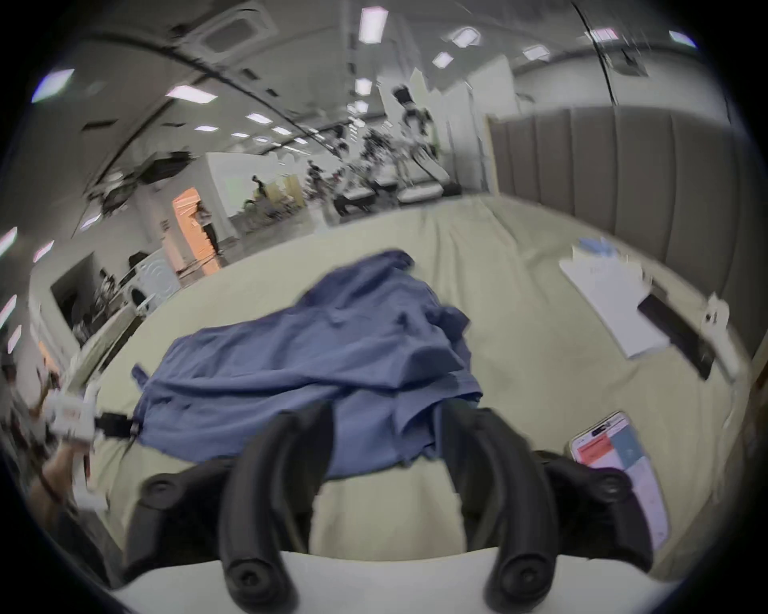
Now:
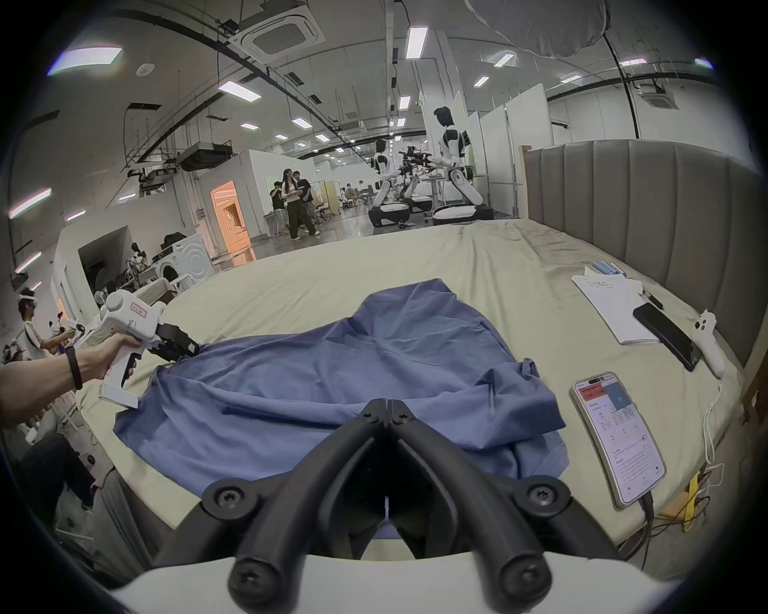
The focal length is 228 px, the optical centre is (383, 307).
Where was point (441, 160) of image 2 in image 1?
[402, 140]
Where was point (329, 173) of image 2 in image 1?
[293, 165]
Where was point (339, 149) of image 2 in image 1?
[300, 140]
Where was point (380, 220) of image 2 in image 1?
[345, 208]
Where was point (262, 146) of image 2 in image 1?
[220, 147]
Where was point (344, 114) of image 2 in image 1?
[302, 104]
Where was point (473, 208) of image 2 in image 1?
[438, 185]
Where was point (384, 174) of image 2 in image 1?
[346, 161]
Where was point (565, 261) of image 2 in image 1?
[546, 242]
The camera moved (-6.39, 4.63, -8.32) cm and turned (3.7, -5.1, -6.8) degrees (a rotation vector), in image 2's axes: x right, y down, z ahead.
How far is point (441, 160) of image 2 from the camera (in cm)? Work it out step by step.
Same point in image 1: (402, 140)
Lens distortion: too large to triangulate
Depth by eye ≈ 199.1 cm
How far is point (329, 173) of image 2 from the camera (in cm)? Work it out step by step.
Same point in image 1: (293, 165)
Lens distortion: too large to triangulate
Depth by eye ≈ 704.7 cm
